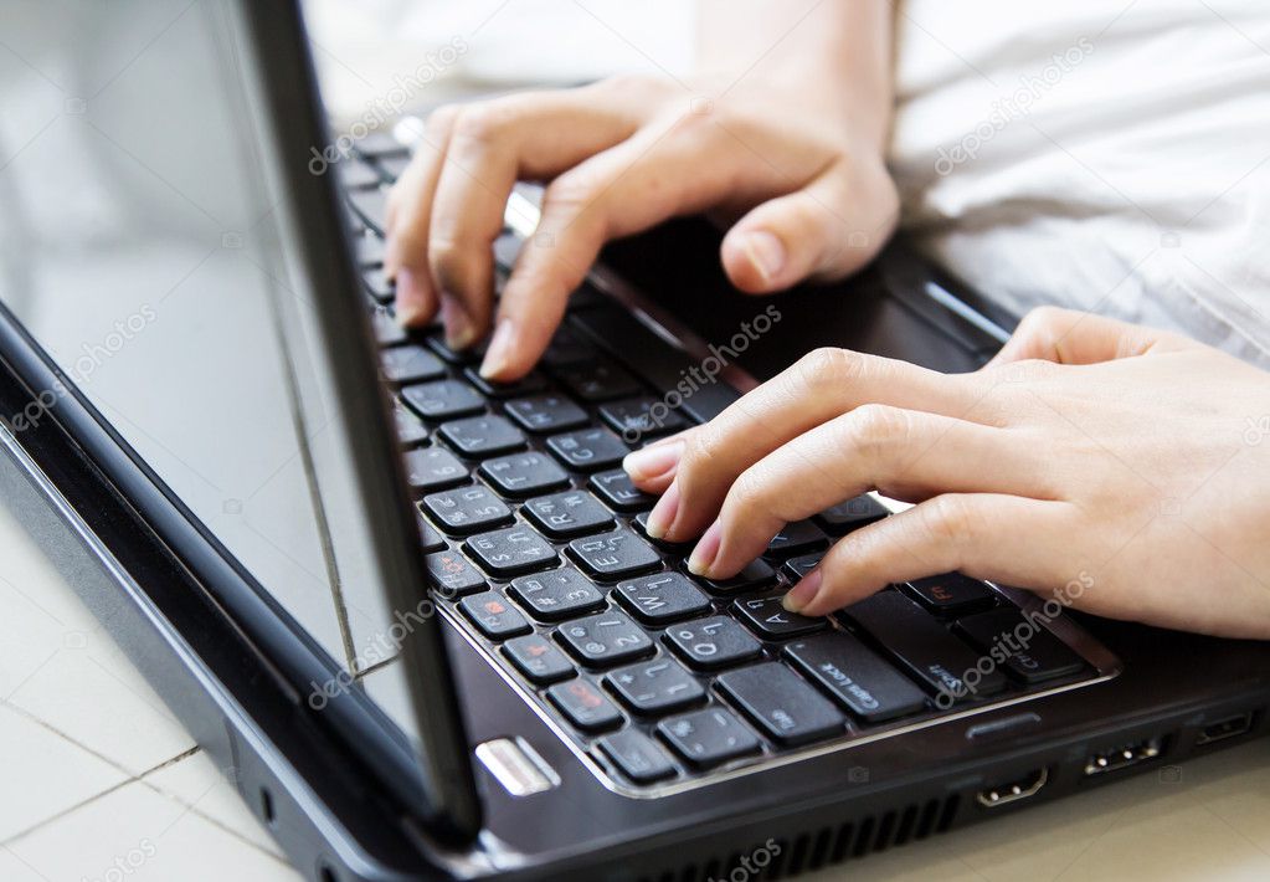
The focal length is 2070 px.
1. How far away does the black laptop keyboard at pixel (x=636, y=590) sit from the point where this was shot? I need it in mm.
The black laptop keyboard at pixel (x=636, y=590) sits about 512 mm away.
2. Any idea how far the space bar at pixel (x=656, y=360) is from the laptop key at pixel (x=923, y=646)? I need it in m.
Looks like 0.156 m.
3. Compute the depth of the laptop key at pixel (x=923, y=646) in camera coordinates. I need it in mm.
Looks like 499 mm.
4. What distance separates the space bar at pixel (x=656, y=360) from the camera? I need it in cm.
I'd estimate 62.1 cm.
